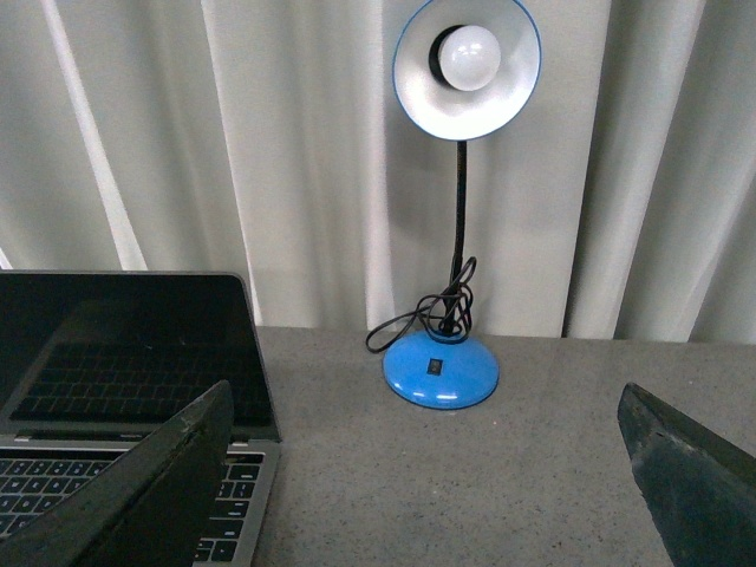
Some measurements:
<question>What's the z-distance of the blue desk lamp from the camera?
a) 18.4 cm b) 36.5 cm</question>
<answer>b</answer>
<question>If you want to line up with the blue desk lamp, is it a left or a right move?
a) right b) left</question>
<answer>a</answer>
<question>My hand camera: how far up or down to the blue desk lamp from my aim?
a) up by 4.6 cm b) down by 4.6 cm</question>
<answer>a</answer>
